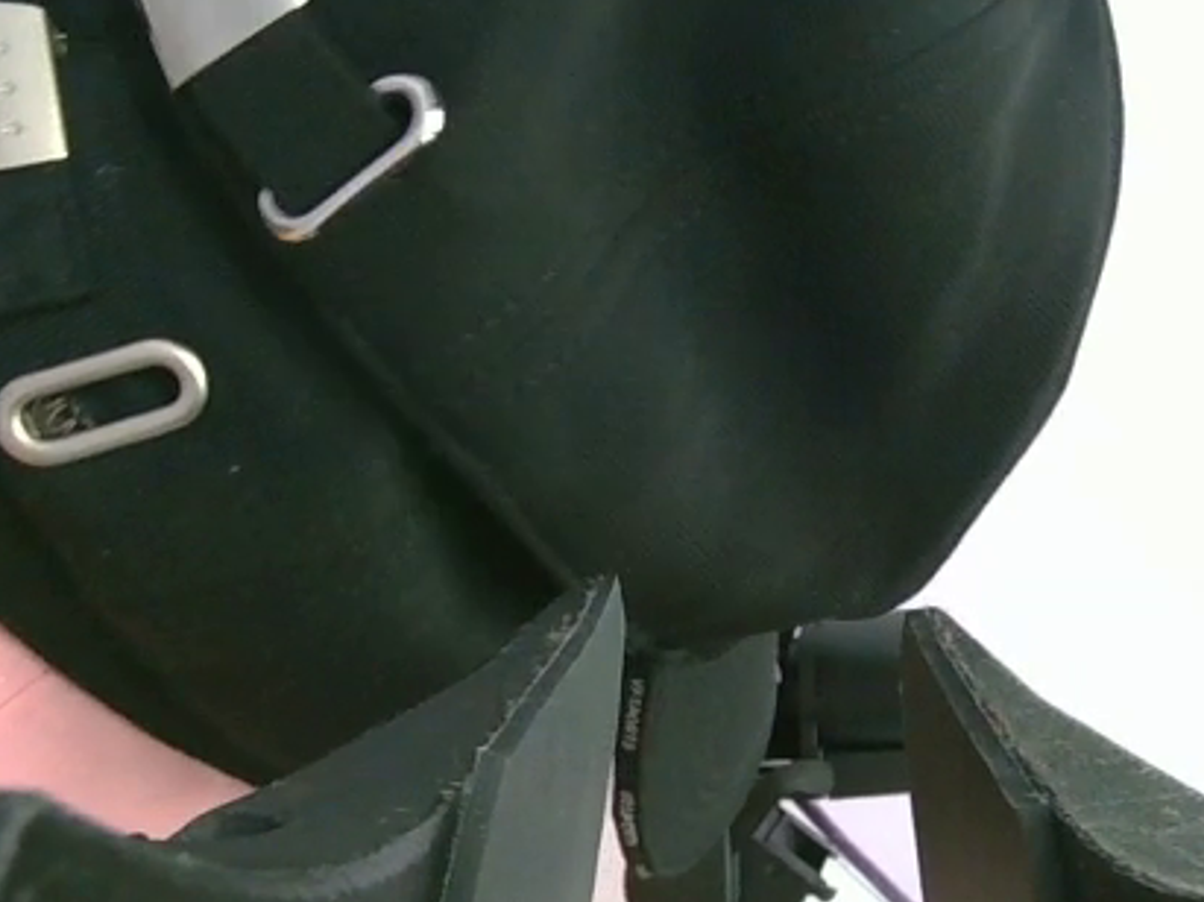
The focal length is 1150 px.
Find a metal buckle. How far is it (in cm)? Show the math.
Position in the image: (21, 443)
Endpoints: (86, 359), (114, 449)
Size in the image = √((114 − 86)² + (449 − 359)²) = 94 px
Physical size ≈ 1.1 cm
Distance = focal length × physical size / size in the image = 1150 × 1.1 / 94 = 13.5 cm
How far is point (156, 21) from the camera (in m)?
0.130
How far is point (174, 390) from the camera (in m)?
0.139
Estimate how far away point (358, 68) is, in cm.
13.4
